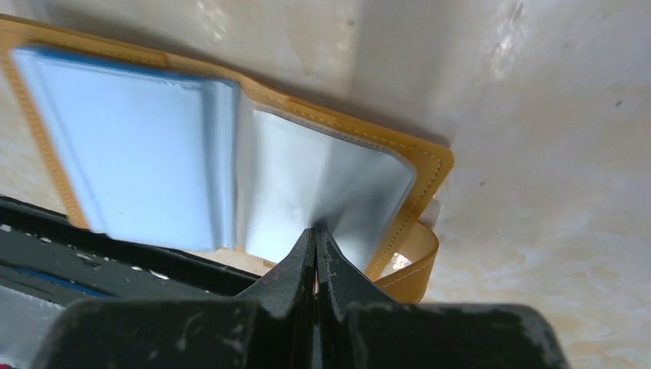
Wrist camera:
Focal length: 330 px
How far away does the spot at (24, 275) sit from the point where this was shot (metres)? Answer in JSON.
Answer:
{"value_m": 0.287}
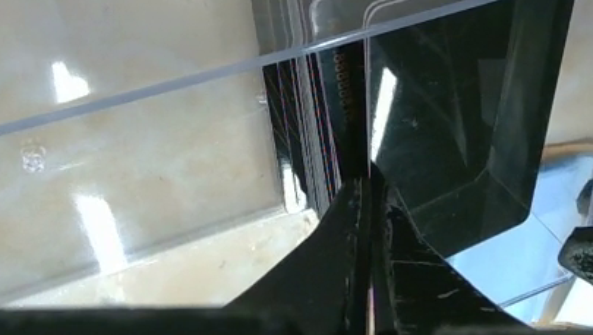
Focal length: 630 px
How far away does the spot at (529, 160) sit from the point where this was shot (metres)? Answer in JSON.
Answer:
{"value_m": 0.158}
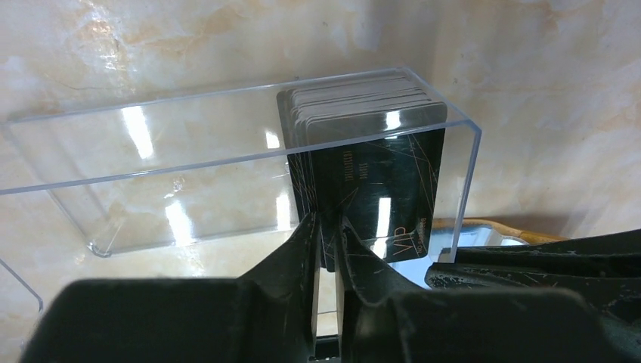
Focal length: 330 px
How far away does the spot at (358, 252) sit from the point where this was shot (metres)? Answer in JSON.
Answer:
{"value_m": 0.100}
